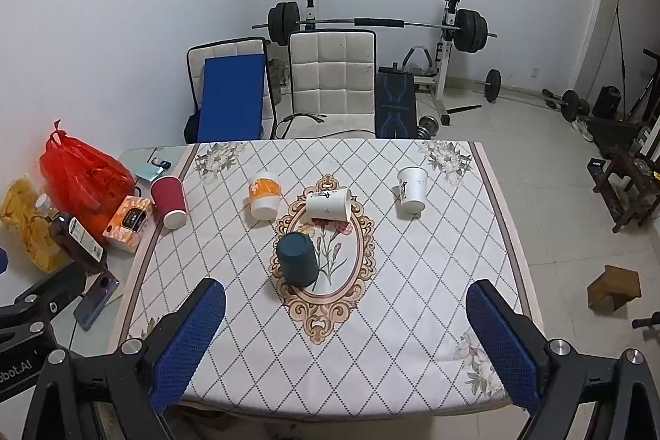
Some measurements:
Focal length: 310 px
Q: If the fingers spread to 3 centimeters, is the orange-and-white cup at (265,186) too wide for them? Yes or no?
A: yes
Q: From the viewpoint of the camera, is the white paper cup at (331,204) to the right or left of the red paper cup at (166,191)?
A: right
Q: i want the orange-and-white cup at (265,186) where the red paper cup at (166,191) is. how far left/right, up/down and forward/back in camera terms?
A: left: 25.3 centimeters, down: 0.9 centimeters and back: 0.7 centimeters
